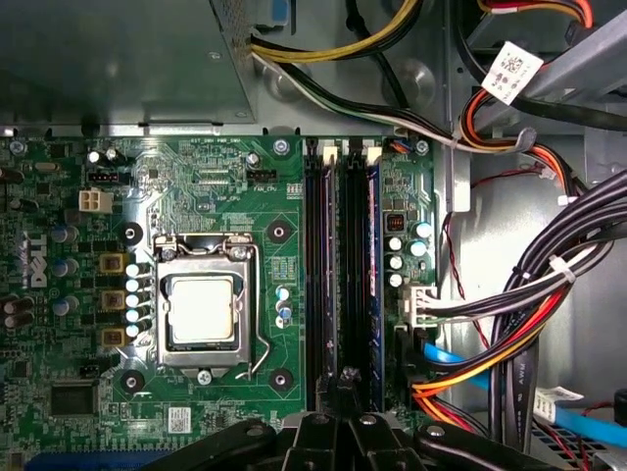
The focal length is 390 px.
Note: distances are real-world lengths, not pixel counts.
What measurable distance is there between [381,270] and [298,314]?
0.05m

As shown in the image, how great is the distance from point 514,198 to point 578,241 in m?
0.07

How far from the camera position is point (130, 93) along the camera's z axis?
166 mm

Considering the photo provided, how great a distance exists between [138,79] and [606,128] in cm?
17.6

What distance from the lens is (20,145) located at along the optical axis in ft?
0.63

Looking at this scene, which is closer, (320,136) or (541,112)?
(541,112)

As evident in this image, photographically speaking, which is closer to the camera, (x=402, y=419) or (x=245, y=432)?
(x=245, y=432)

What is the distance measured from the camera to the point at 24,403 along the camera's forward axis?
0.19m

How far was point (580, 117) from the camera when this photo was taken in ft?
0.45

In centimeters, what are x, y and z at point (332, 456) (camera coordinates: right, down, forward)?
(0.5, 5.0, 8.9)

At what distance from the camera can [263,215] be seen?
0.20 m

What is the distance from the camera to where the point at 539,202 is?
22.1cm

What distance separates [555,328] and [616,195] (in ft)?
0.36

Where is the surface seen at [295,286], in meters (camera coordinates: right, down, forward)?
(-0.009, 0.023, 0.199)

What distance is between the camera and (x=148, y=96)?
0.17 metres

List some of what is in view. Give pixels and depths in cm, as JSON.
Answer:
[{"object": "processor socket", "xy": [200, 309], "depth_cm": 19.1}]

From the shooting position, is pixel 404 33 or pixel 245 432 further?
pixel 404 33

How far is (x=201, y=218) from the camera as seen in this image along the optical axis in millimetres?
198
